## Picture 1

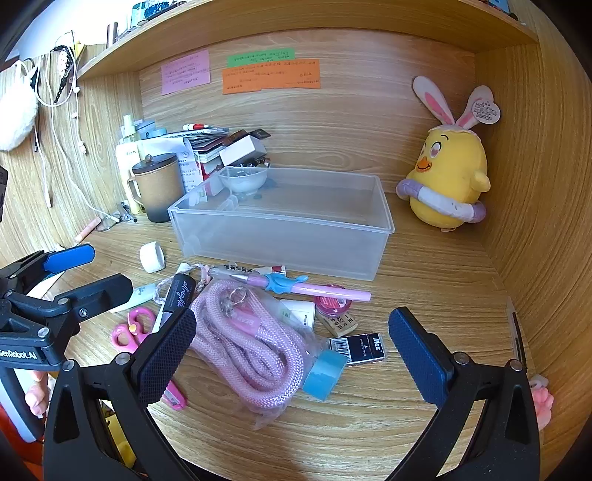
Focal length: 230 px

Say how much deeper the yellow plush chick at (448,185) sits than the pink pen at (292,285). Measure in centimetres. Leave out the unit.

6.9

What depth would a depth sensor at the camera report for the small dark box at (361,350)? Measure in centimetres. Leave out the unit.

17.6

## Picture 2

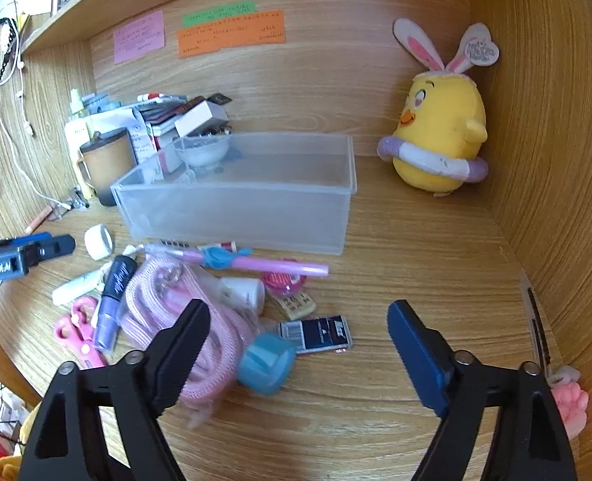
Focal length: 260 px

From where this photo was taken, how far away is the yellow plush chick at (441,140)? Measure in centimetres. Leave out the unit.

26.3

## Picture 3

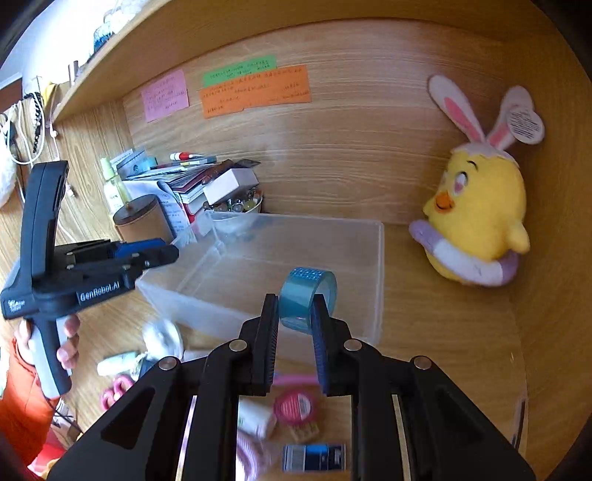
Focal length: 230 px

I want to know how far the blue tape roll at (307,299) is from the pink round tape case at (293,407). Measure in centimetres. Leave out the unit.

11.1

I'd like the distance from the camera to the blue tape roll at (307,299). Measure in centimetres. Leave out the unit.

11.8

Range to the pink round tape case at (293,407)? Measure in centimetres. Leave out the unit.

15.4

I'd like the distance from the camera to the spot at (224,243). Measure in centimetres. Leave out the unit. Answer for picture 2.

25.2

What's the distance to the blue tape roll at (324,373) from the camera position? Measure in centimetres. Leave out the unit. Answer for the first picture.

13.5

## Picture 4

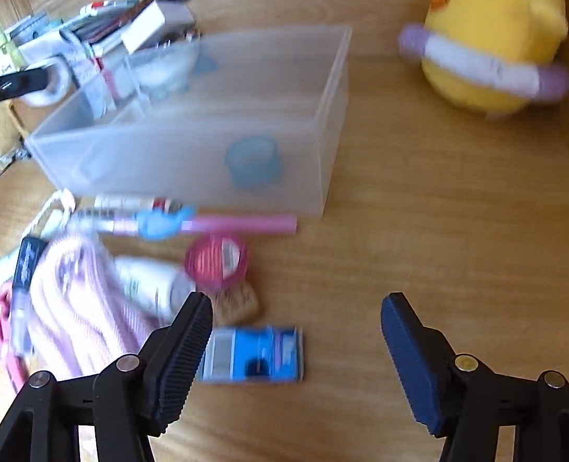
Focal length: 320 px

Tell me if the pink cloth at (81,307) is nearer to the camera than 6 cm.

no

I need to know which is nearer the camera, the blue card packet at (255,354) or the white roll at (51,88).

blue card packet

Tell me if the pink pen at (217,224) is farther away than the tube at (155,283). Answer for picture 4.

yes

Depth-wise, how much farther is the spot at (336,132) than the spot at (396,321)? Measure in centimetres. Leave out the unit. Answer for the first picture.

31.1

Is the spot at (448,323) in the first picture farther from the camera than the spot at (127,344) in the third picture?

no

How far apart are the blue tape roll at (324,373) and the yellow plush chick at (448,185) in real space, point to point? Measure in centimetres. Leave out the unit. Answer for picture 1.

29.6

